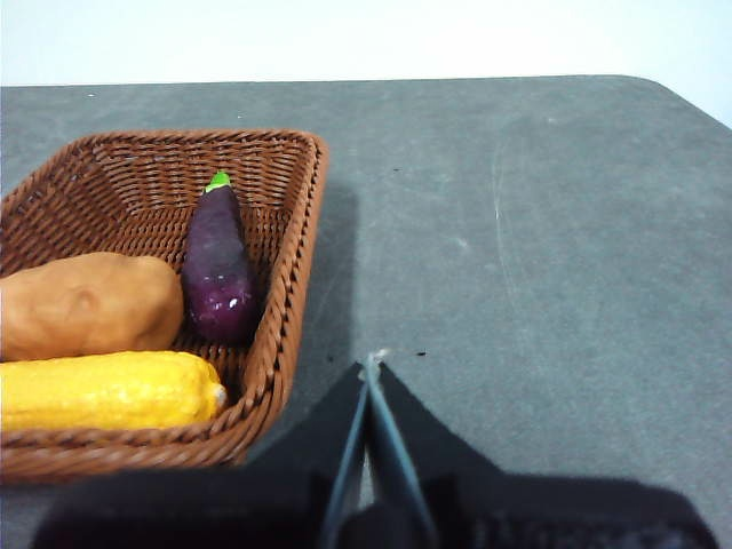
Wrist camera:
The point at (659, 26) appears at a camera distance of 0.675 m.
Seen from the camera, the point at (167, 493) lies at a depth of 0.054 m.
The point at (159, 455) appears at a camera distance of 0.171 m.
The camera depth at the point at (157, 270) is 0.249 m.
